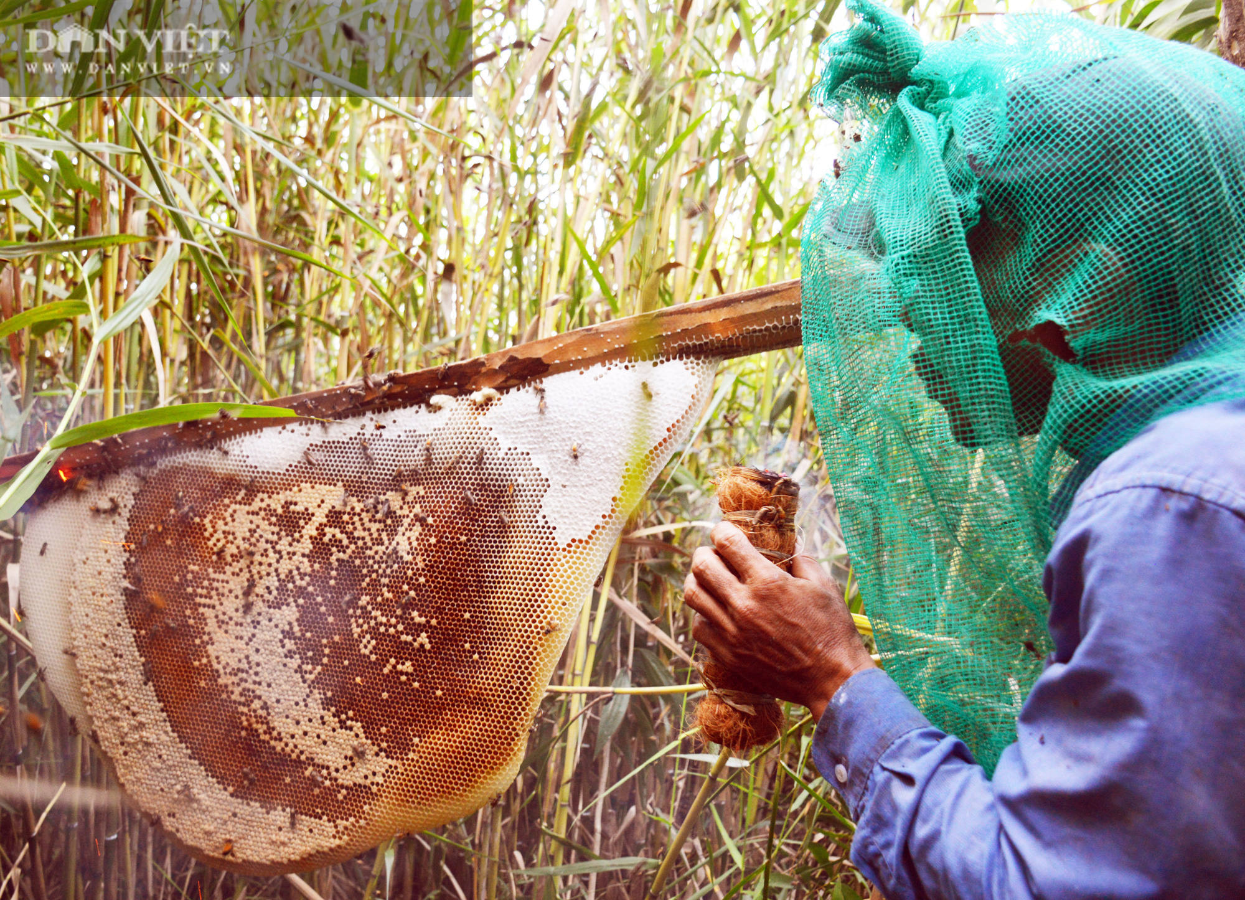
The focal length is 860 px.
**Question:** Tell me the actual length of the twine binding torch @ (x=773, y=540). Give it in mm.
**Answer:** approximately 175 mm

